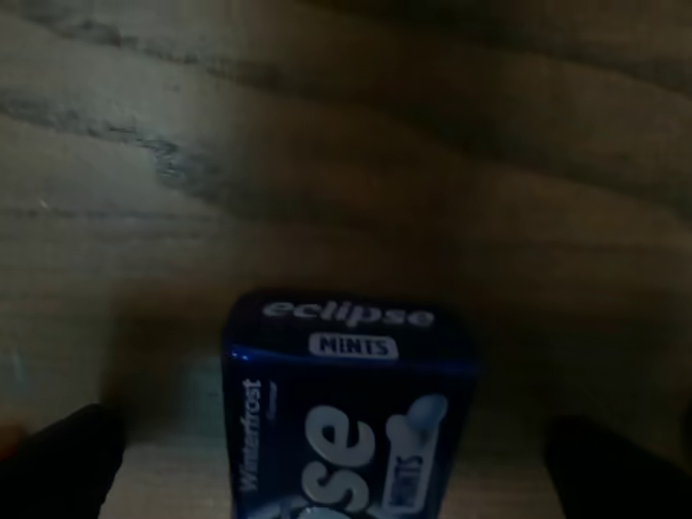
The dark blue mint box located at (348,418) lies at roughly 7.0 centimetres from the camera.
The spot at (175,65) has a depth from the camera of 7.5 centimetres.
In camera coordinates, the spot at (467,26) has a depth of 7.4 centimetres.
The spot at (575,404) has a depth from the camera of 9.7 centimetres.
